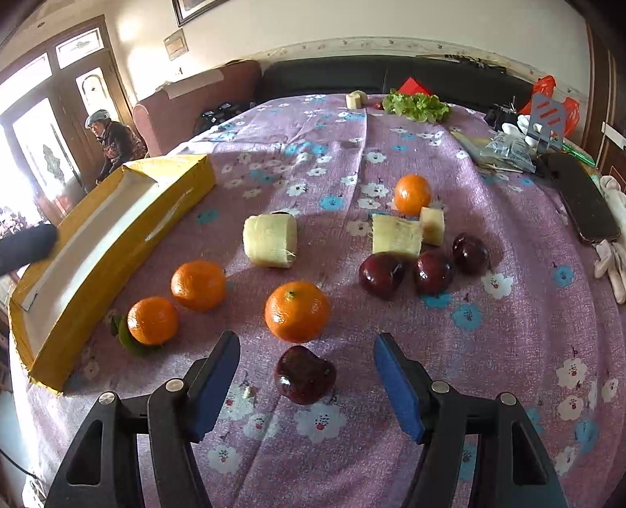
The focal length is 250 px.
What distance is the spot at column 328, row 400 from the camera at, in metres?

About 0.113 m

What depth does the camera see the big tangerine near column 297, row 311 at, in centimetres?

About 12.3 cm

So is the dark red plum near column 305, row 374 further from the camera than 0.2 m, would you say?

Nope

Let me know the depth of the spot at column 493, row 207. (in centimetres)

About 17.5 cm

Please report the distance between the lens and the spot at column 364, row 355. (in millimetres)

About 127 mm

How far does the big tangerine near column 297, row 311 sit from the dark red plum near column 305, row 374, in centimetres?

About 3.3 cm

